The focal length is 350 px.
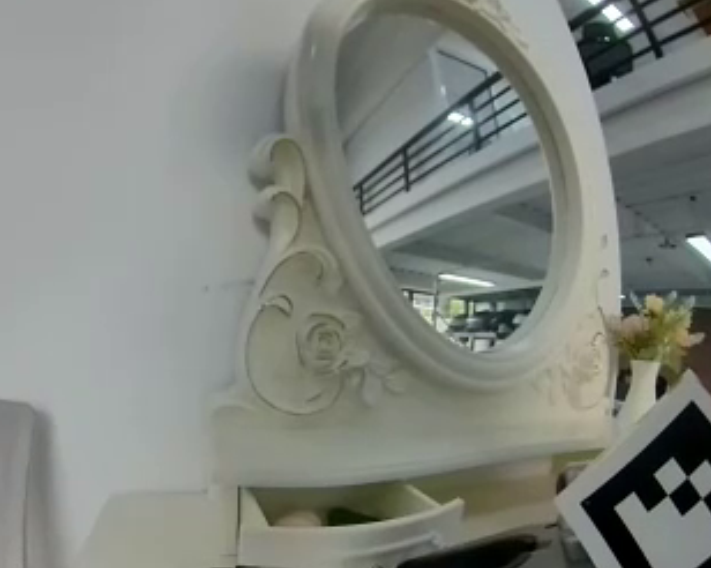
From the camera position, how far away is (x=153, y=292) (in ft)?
1.159

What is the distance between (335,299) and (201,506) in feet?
0.921

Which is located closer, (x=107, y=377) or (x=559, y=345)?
(x=107, y=377)

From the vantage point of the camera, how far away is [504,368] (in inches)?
19.33

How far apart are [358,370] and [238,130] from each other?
12.98 inches

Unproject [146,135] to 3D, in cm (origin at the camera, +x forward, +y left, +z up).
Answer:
(37.8, 23.5, 19.7)

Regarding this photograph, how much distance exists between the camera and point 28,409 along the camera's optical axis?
0.780ft

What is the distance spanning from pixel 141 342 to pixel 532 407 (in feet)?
1.859

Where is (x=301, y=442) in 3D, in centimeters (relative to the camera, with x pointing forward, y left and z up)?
(35.5, 5.4, -17.2)

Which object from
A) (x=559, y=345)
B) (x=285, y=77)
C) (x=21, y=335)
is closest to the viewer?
(x=21, y=335)

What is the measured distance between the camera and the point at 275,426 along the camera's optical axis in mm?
345

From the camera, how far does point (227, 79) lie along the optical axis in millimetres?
426

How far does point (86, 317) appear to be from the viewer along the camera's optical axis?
12.36 inches

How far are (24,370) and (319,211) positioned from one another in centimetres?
38.7

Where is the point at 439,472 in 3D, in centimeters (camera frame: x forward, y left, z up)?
(29.4, -8.5, -16.3)

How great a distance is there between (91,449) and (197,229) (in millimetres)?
293

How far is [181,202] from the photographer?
38.5cm

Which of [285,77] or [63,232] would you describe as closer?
[63,232]

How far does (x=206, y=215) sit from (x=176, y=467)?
30.6 cm

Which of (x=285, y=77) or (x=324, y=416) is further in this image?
(x=285, y=77)

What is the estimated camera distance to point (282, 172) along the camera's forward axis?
1.273 feet

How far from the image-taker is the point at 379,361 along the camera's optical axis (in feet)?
1.357

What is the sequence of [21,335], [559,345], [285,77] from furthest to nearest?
1. [559,345]
2. [285,77]
3. [21,335]
